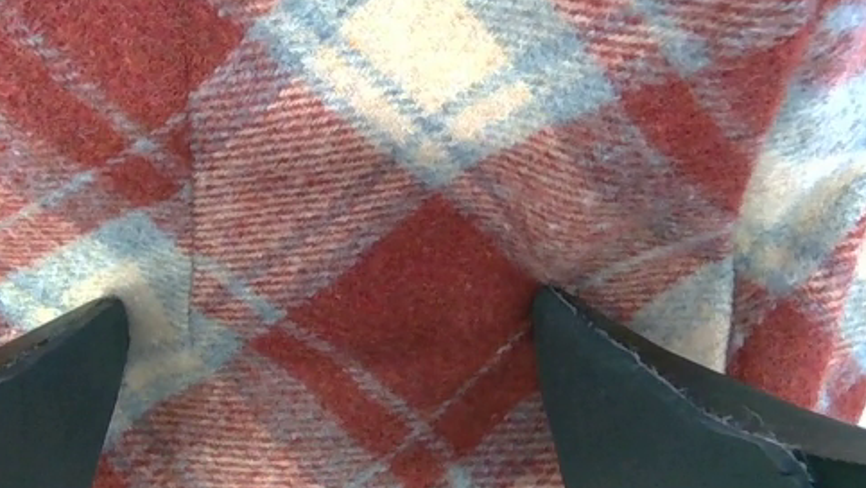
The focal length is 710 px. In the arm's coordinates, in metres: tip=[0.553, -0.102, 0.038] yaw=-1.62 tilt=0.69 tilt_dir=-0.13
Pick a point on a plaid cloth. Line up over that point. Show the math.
Plaid cloth: pixel (316, 70)
Spot straight below the gripper: (328, 310)
Offset right in the picture ≈ -0.001 m
Offset up in the picture ≈ 0.049 m
Picture right, in the arm's axes = (cos(yaw), sin(yaw)) = (cos(-1.62), sin(-1.62)) = (-0.049, -0.999)
Picture up, in the arm's axes = (-sin(yaw), cos(yaw)) = (0.999, -0.049)
Move = offset right × picture right + offset up × picture up = -0.001 × (-0.049, -0.999) + 0.049 × (0.999, -0.049) = (0.049, -0.001) m
Goal = tip + move = (0.553, -0.102) + (0.049, -0.001) = (0.602, -0.103) m
Distance to move = √(0.049² + (-0.001)²) = 0.049 m
Lined up before the move (within 0.02 m)? 0.049 ≥ 0.02, so no
